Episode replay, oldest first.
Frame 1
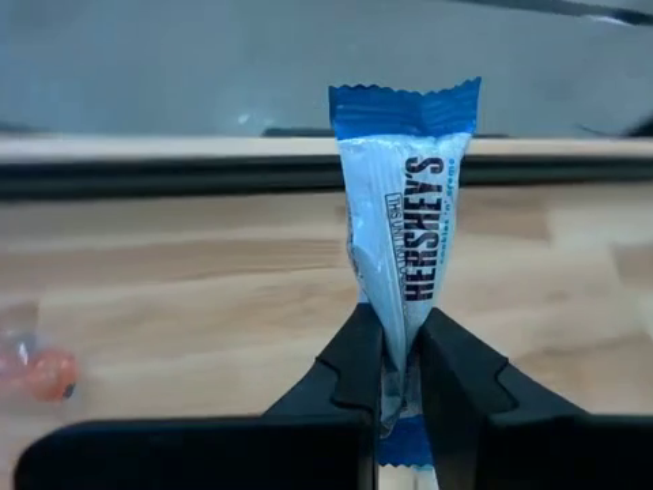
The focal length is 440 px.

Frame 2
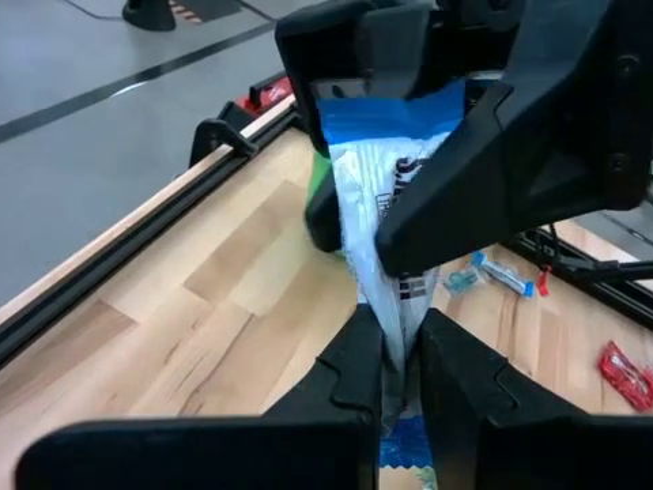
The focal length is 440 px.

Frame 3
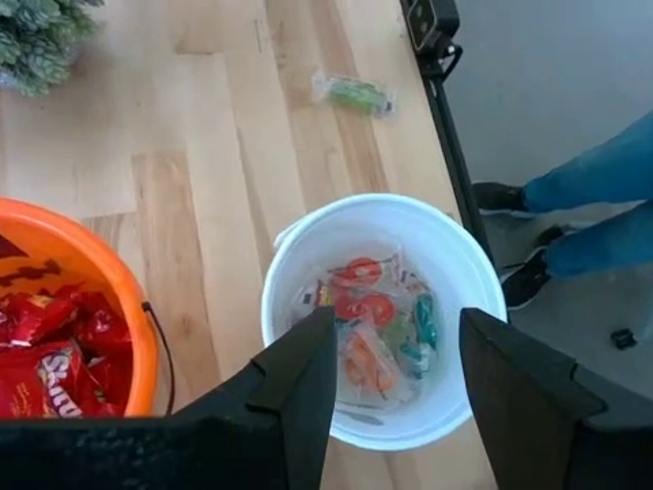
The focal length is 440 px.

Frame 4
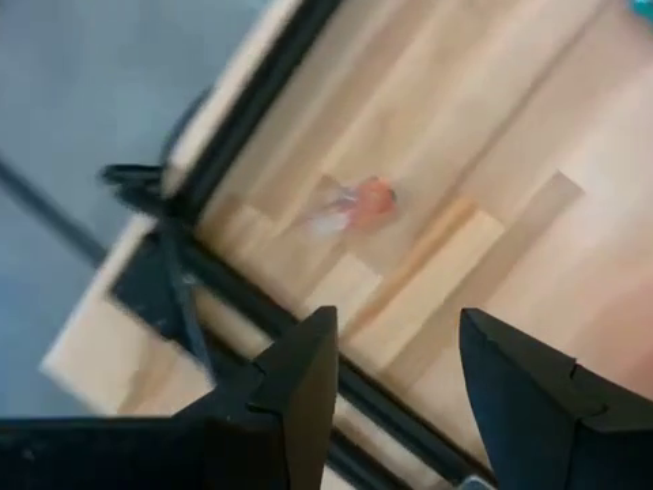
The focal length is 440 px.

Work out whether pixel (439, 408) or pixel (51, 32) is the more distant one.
Pixel (51, 32).
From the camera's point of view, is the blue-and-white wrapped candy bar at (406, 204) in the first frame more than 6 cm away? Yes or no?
Yes.
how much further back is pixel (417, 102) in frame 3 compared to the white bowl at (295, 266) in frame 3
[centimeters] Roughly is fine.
15 cm.
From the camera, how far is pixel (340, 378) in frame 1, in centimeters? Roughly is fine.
7 cm.
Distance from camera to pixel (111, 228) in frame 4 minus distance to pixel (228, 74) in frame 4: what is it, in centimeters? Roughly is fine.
100 cm.
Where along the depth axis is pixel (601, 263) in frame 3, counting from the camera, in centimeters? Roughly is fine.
108 cm.
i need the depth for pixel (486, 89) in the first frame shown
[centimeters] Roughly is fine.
145 cm.
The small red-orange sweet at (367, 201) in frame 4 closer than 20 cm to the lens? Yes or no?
No.
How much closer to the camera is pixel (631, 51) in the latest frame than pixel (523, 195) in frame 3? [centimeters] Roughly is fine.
99 cm.
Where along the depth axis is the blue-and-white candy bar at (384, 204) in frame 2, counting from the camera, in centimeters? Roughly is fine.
9 cm.
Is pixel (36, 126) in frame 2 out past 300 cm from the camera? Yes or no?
No.
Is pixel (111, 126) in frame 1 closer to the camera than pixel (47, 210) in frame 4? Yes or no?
Yes.
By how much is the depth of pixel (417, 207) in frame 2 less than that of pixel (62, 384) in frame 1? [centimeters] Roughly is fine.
15 cm.
